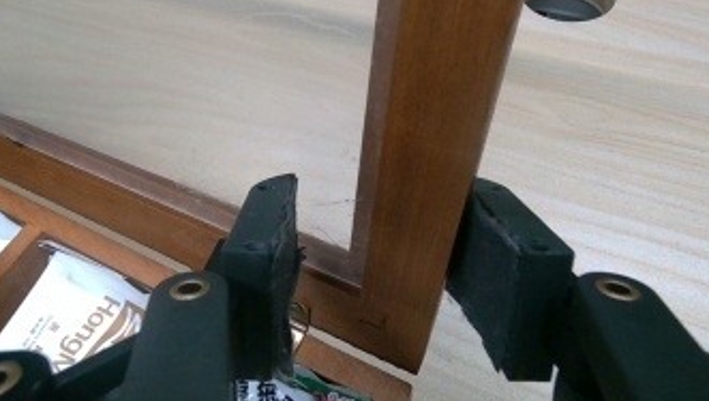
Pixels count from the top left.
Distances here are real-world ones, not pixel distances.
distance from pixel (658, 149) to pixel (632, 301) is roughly 0.172 metres
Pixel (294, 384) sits 0.122 metres from the camera.
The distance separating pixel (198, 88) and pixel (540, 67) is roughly 0.182 metres.
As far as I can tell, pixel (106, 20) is 0.294 metres from the camera.
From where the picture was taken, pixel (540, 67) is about 0.238 metres away.
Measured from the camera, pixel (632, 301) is 0.066 metres away.
